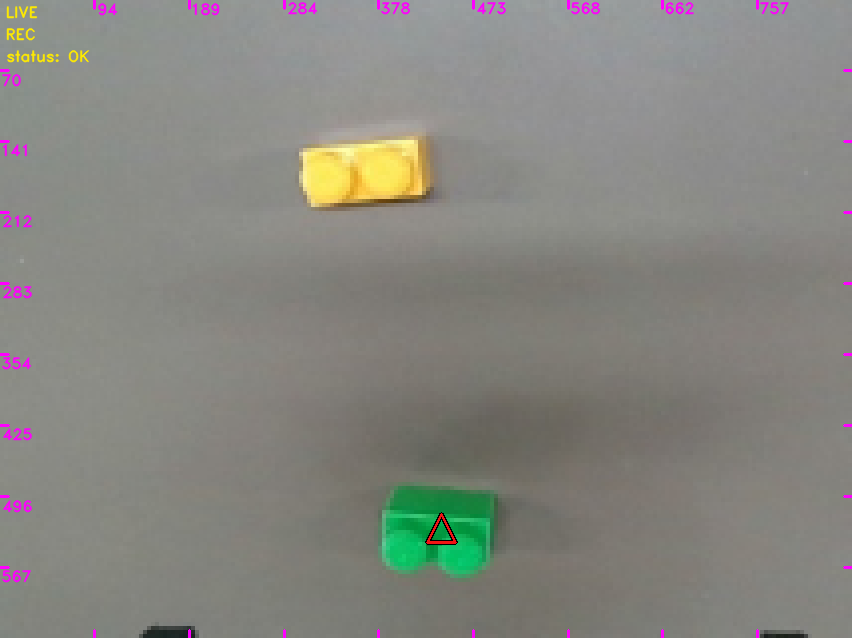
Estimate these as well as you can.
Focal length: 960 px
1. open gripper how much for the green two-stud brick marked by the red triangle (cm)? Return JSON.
{"estimate_cm": 6.4}
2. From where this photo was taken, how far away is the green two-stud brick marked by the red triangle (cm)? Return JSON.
{"estimate_cm": 55.3}
